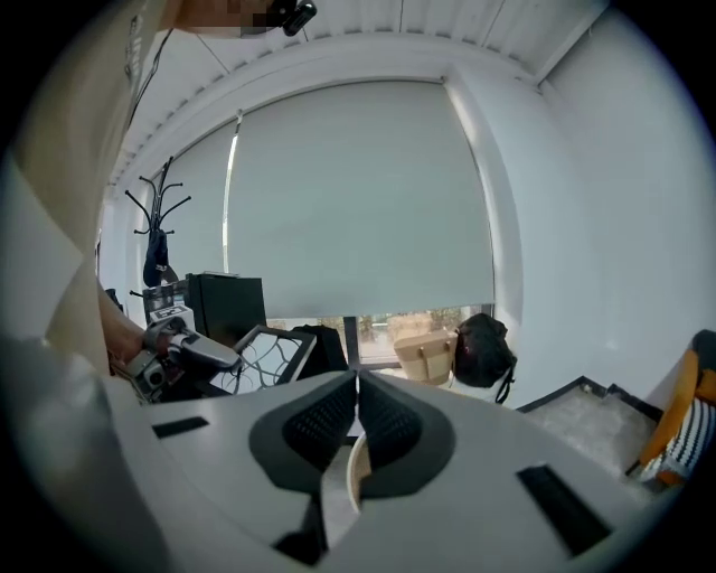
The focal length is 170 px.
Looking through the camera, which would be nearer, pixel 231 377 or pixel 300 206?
pixel 231 377

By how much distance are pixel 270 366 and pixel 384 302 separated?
30.71 inches

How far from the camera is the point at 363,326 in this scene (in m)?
1.210

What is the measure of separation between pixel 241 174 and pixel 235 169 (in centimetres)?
9.1

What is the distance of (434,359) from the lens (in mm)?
777

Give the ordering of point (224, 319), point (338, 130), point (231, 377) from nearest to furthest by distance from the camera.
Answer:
point (231, 377) < point (224, 319) < point (338, 130)

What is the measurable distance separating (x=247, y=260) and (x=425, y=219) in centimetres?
112.7

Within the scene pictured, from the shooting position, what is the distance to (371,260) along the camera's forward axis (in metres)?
0.922

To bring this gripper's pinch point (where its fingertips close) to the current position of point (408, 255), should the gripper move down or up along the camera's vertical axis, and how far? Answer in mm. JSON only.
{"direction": "up", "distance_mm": 221}

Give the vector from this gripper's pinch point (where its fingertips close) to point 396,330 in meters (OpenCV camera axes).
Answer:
(0.289, 0.292, 1.161)

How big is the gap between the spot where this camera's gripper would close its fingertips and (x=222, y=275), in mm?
659

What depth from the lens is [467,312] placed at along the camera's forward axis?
1237 mm

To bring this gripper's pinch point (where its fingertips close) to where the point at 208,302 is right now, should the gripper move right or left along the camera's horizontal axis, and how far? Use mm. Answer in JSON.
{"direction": "left", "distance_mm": 480}

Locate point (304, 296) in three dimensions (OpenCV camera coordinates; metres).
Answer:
(-0.324, 0.058, 0.963)

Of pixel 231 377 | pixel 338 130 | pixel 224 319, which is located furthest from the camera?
pixel 338 130

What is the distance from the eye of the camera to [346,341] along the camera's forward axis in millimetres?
1007

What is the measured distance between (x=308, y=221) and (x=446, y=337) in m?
1.012

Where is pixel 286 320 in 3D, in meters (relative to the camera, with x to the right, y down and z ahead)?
(-0.453, 0.214, 0.989)

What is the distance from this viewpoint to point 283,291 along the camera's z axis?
0.972 metres

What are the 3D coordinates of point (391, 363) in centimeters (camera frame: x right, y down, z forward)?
(20.6, 51.4, 106.1)

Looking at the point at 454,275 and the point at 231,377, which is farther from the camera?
the point at 454,275

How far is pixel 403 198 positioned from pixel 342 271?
1.779 ft

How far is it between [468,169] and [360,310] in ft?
3.681

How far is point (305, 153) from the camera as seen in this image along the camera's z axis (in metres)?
0.906

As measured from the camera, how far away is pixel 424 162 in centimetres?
86.1

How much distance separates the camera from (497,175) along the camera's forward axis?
0.705 meters

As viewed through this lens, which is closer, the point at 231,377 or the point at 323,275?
the point at 231,377
